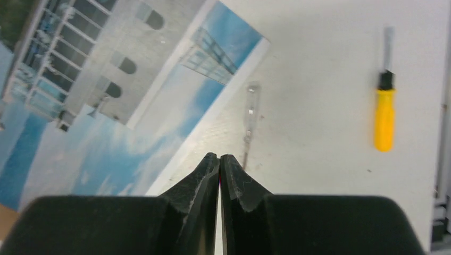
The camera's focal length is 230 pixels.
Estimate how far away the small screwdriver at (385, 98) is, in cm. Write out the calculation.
True size ≈ 14.7 cm
Edge pixels: (383, 151), (390, 27)
Apparent size = √((390 - 383)² + (151 - 27)²) = 124 px
Distance = focal length × true size / apparent size = 230 × 14.7 / 124 = 27.3 cm
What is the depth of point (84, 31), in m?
0.25
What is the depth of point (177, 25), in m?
0.25
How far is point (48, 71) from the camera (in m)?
0.27
